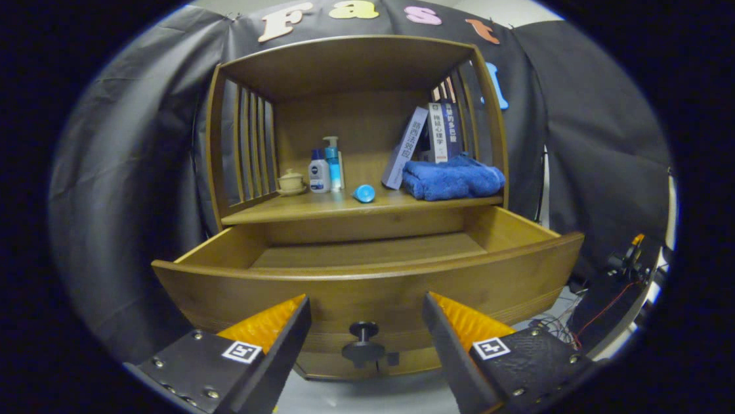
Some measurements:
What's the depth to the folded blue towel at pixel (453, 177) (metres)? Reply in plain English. It's roughly 0.333 m from the lens.
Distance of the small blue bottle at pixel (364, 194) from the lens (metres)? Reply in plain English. I'd estimate 0.370 m.
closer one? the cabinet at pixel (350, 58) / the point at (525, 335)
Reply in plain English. The point at (525, 335) is closer.
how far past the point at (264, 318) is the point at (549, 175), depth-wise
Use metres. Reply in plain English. By about 0.728 m.
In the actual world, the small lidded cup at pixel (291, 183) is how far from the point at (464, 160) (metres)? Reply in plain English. Somewhere around 0.459 m.
